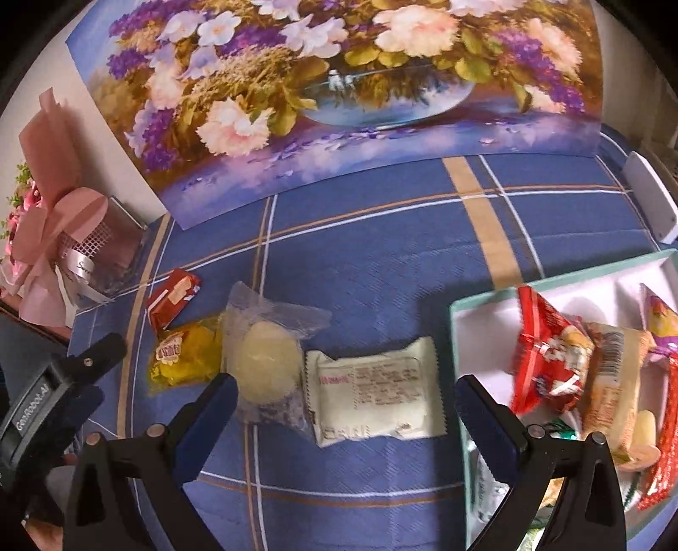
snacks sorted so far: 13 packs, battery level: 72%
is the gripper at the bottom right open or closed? open
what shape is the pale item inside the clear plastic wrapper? round
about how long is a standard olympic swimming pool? 50 metres
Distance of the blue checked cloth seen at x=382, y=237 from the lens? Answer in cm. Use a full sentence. Seen from the camera, the blue checked cloth seen at x=382, y=237 lies at a depth of 21.6 centimeters.
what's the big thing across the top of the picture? a painting of flowers
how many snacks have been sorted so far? 13 packs
